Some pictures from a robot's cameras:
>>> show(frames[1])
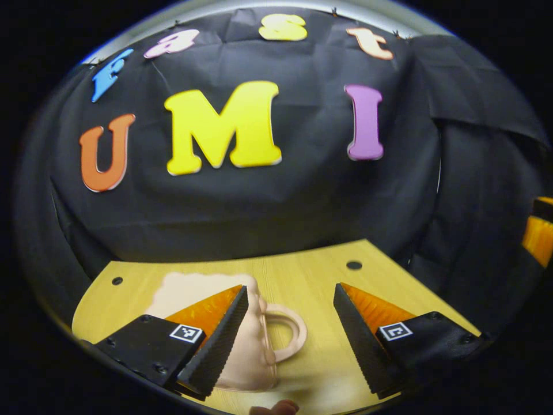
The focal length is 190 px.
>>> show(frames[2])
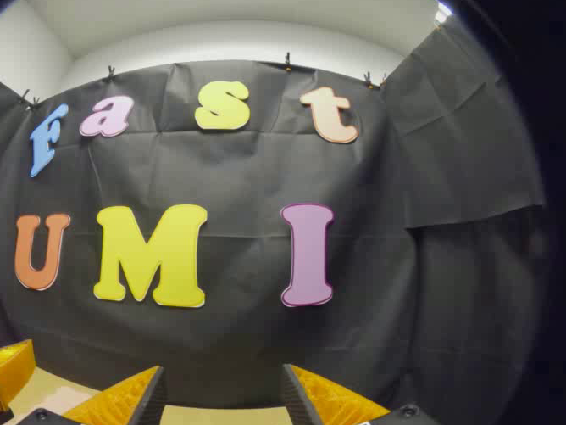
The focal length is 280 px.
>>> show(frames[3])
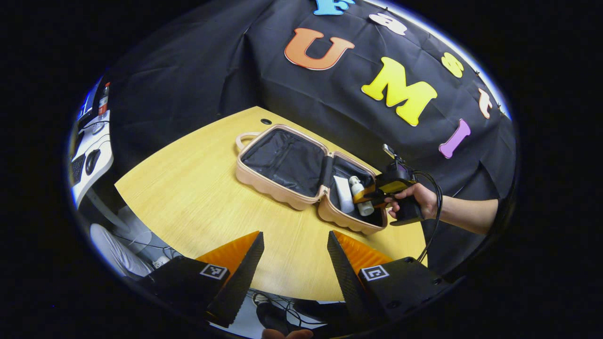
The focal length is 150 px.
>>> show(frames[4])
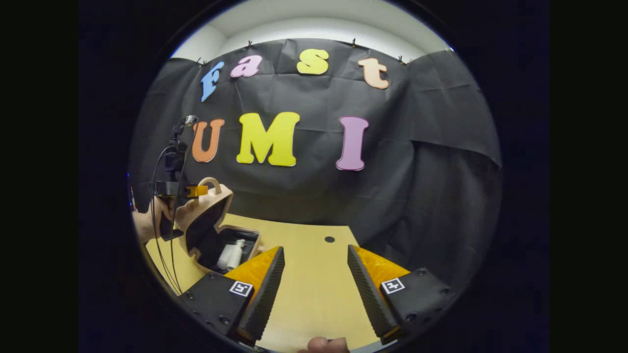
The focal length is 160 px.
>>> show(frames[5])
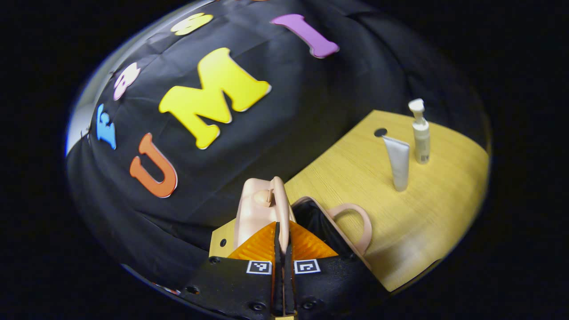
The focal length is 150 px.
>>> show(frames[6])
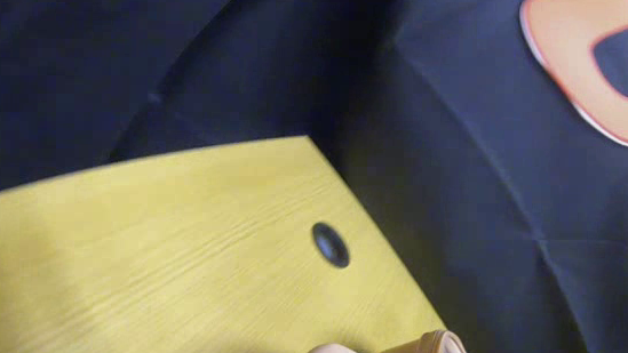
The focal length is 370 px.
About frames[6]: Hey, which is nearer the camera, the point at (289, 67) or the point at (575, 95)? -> point at (575, 95)
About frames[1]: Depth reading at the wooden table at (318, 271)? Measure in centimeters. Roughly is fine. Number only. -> 50
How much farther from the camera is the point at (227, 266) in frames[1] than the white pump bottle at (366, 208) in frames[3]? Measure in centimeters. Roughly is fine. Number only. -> 18
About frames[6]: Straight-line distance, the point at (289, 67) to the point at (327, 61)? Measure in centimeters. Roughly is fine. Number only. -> 5
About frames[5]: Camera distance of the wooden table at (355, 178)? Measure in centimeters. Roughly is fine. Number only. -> 35
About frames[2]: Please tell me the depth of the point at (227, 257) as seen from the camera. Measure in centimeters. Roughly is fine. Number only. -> 77
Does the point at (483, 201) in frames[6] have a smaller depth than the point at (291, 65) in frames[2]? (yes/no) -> Yes.
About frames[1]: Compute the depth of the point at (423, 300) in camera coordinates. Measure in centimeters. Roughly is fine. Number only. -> 30
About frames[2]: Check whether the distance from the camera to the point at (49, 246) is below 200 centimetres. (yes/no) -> Yes.
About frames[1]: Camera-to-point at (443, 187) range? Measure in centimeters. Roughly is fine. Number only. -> 50
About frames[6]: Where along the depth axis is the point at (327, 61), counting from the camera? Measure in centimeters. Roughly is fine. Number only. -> 44
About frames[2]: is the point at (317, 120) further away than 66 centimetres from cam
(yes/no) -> Yes.
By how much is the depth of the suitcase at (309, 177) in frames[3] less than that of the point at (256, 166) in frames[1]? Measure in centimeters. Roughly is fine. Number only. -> 10
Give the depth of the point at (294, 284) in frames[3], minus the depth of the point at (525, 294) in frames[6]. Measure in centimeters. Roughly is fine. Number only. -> -18
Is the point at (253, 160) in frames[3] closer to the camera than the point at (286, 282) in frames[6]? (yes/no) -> No.
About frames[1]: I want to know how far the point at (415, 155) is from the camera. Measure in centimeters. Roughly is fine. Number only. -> 53
